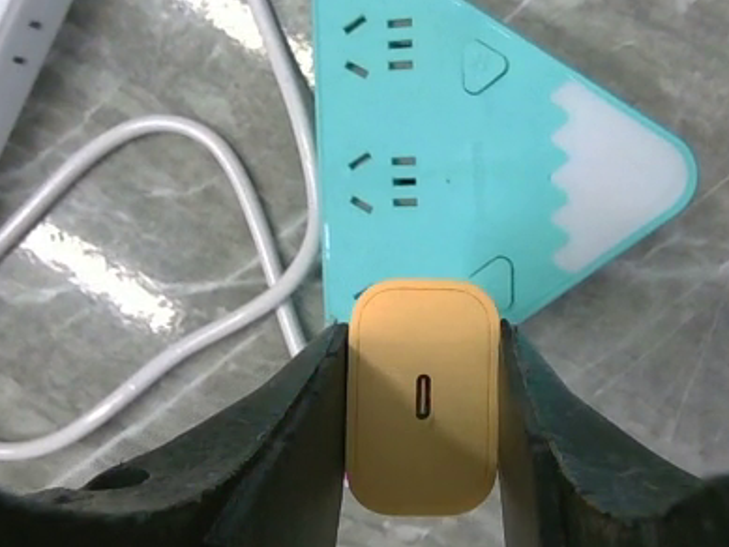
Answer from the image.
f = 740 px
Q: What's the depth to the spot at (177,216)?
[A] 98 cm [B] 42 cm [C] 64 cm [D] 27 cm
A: D
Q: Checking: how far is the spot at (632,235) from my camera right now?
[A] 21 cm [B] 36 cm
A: A
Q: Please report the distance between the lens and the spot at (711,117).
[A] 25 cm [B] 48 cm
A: A
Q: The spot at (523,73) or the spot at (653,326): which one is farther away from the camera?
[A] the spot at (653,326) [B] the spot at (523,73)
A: A
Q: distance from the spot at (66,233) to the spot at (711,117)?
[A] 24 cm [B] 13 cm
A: A
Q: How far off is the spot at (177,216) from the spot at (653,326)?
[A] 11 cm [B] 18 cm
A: B
